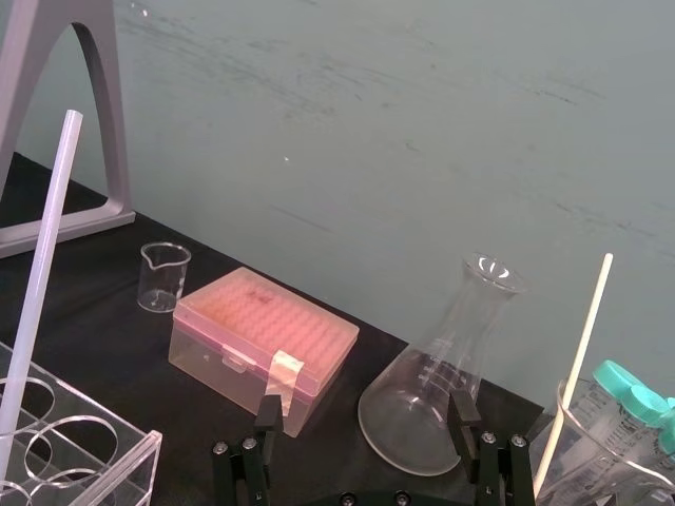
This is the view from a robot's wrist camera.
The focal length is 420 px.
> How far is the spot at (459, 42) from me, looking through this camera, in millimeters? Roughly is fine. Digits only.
559
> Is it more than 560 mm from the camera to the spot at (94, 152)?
yes
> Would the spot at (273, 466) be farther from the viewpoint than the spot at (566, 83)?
no
